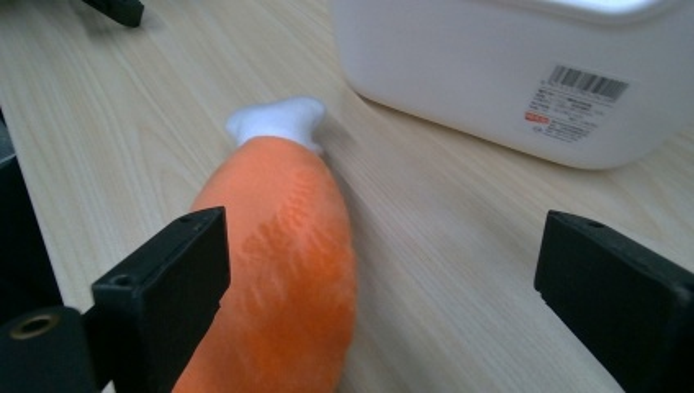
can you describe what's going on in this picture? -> a soft orange plush shaped like a drumstick with a white end lies on a light wood-grain table. a white plastic container with a barcode sticker sits behind it to the right. two black gripper jaws show at the left and right edges.
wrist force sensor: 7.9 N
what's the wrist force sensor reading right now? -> the wrist force sensor reads 7.9 N.
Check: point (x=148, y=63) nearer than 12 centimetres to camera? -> No
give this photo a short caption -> plush drumstick between gripper jaws
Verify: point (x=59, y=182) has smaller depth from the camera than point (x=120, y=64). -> Yes
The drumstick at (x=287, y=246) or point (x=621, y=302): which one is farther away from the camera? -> The drumstick at (x=287, y=246)
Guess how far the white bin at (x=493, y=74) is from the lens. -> About 14.6 centimetres
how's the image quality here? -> a bit soft and grainy
